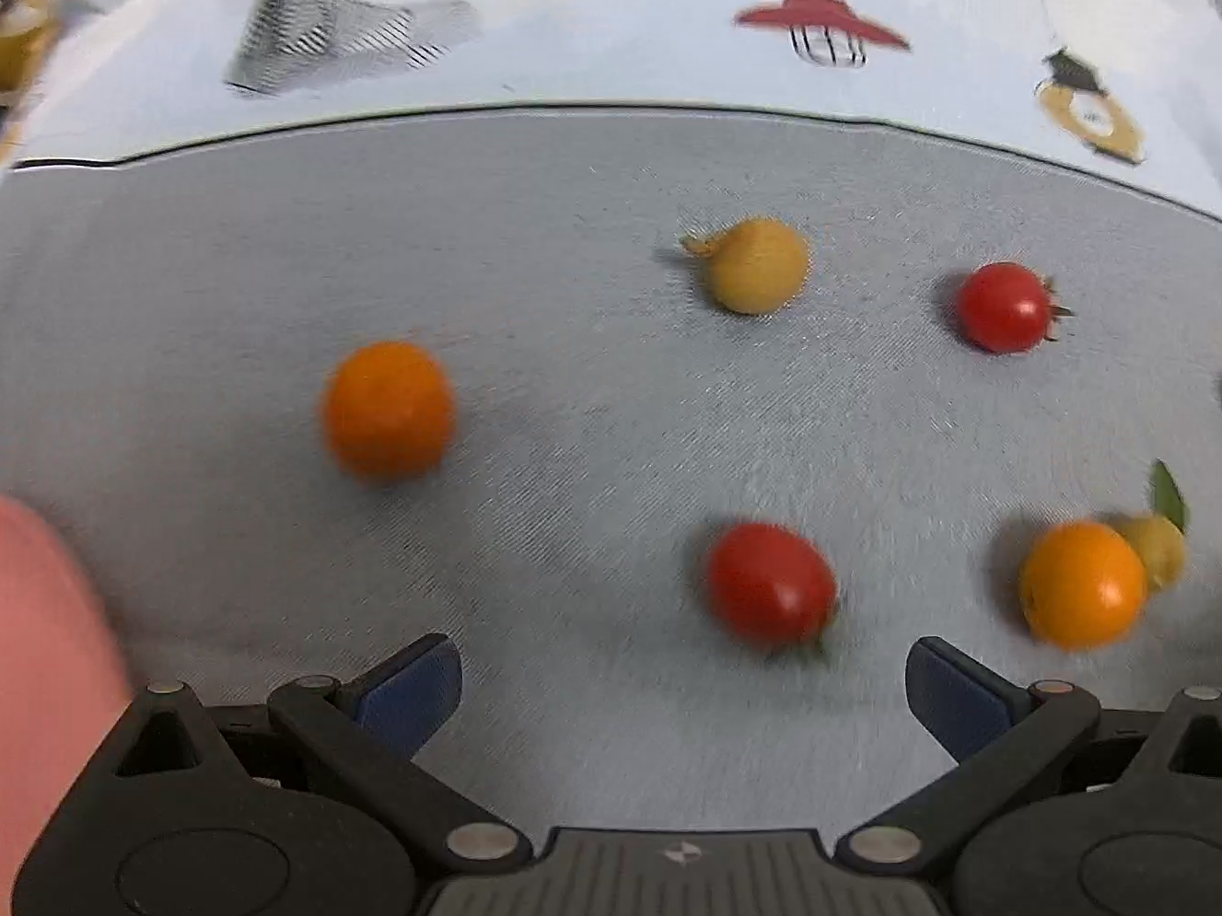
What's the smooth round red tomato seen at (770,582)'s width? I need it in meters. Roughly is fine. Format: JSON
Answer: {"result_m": 0.03}
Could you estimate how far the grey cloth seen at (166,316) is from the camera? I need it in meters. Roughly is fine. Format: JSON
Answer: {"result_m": 0.19}
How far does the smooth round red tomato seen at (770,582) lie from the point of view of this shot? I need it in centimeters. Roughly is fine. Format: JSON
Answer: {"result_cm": 16}
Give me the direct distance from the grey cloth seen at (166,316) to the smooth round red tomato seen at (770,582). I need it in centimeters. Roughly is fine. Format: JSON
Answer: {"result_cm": 23}
